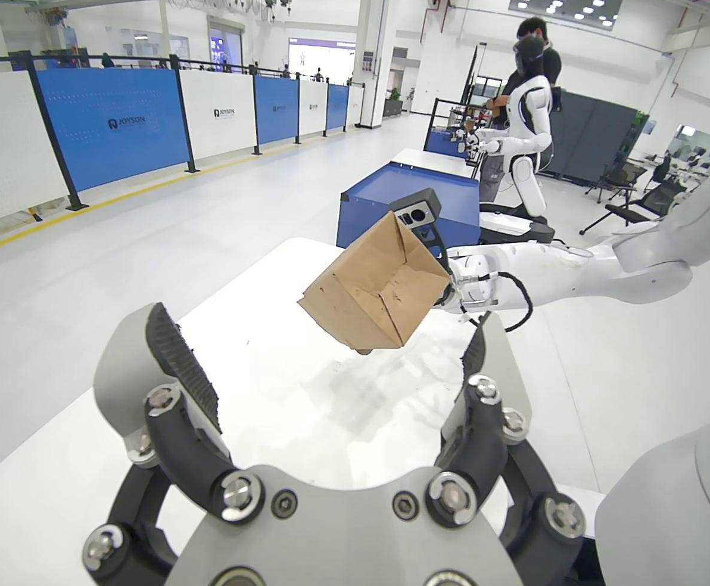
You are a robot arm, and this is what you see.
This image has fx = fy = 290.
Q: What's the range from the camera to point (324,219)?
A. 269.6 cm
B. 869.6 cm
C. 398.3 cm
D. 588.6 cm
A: A
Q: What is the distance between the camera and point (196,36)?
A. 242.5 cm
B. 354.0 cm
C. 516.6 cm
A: C
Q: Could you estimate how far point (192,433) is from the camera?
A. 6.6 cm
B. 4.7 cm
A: A
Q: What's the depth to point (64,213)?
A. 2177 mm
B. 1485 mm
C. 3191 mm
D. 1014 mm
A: A
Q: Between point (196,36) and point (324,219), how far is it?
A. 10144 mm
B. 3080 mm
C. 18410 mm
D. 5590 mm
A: D
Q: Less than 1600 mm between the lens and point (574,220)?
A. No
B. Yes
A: A
